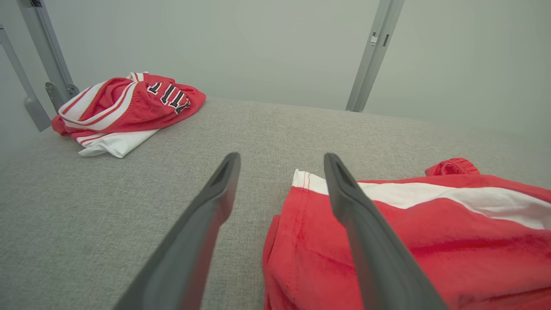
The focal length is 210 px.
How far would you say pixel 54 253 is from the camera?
15.8 centimetres

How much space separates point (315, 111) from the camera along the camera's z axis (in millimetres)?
430

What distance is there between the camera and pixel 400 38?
640 mm

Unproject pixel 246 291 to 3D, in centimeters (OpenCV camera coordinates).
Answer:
(-2.1, 10.8, 15.6)

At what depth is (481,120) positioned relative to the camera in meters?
0.802

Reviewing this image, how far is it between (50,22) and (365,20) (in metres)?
0.933

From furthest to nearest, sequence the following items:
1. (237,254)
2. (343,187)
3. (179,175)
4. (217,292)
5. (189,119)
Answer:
(189,119), (179,175), (237,254), (217,292), (343,187)

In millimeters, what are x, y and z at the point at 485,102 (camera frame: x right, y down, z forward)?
(789, -170, 758)

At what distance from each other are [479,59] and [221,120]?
2.856ft

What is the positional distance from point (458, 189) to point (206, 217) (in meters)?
0.220

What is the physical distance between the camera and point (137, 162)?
248 millimetres

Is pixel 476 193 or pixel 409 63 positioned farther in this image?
pixel 409 63

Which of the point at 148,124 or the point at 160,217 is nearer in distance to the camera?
the point at 160,217

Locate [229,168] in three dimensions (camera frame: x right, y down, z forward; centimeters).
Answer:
(-2.0, 0.9, 9.3)

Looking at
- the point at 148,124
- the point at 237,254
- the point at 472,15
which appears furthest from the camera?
the point at 472,15

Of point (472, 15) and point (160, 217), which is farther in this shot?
point (472, 15)

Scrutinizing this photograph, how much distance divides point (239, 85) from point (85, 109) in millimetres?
496

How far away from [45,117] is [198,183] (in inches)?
29.07

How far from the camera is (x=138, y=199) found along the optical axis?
0.207 metres

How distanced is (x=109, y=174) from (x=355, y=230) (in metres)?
0.263

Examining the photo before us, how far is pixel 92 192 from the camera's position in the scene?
208mm

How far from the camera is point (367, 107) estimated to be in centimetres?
77.5

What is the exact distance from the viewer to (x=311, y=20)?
0.604 metres
